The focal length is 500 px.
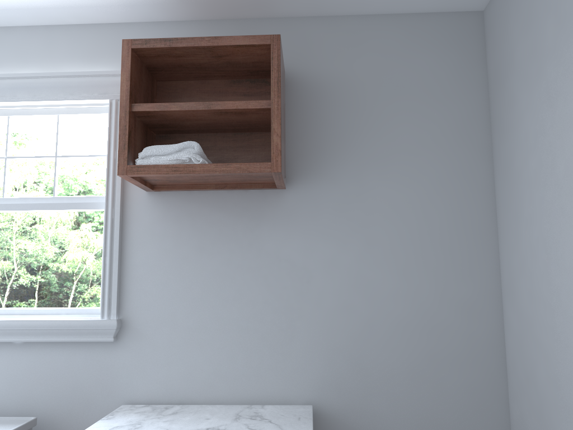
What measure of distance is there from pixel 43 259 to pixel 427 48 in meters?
13.4

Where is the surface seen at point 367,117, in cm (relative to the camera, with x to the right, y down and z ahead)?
(37, -45, 230)

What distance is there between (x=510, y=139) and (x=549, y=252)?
1.80 feet

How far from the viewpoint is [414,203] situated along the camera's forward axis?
2237mm

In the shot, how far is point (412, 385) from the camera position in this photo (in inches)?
84.0

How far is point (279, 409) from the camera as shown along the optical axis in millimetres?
2069

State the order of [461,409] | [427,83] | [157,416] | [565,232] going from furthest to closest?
1. [427,83]
2. [461,409]
3. [157,416]
4. [565,232]

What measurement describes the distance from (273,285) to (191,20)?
4.37 feet

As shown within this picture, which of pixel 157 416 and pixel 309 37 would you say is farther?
pixel 309 37

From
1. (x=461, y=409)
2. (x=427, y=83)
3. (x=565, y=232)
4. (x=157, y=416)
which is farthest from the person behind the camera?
(x=427, y=83)

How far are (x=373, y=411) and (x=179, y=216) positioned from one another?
1.21 metres

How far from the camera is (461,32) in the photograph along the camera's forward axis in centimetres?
233

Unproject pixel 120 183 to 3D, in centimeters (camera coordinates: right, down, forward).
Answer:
(-76, -15, 229)

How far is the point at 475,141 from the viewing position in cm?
226

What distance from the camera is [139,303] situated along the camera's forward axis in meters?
2.23

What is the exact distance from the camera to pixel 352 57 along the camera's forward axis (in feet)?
7.68

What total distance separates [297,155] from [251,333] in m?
0.83

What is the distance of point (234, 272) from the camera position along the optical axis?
7.32 ft

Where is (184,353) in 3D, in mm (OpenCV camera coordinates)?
(-452, 613, 2196)

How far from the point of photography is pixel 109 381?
2195 millimetres

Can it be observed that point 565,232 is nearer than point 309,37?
Yes

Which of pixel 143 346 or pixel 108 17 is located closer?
pixel 143 346

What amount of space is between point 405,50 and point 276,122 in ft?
2.71
